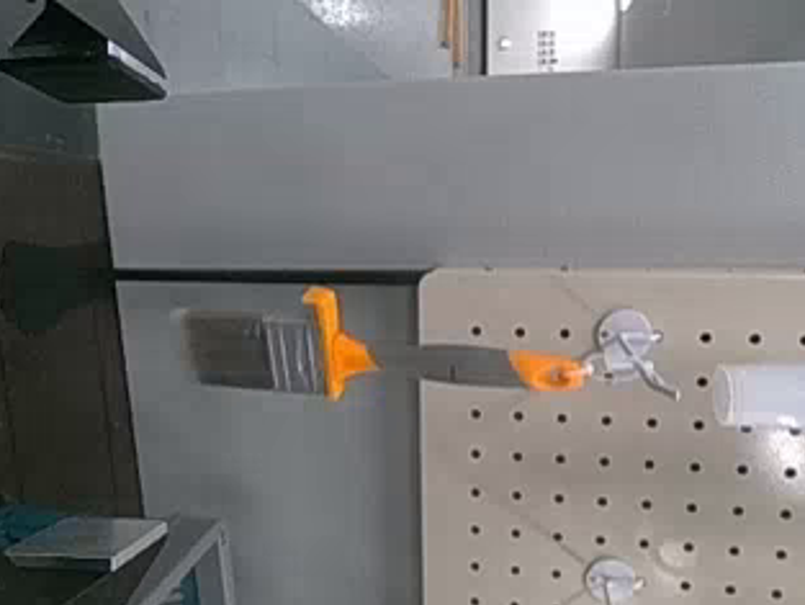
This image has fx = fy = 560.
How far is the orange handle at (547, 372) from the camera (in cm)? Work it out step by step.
Physical size ≈ 3.8 cm
Endpoints: (516, 368), (585, 378)
Apparent size = sqrt((585 - 516)^2 + (378 - 368)^2) = 70 px
Distance from the camera = focal length * physical size / apparent size = 560 * 3.8 / 70 = 30.4 cm
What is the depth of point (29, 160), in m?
0.37
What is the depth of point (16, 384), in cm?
36.9
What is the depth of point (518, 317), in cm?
36.8
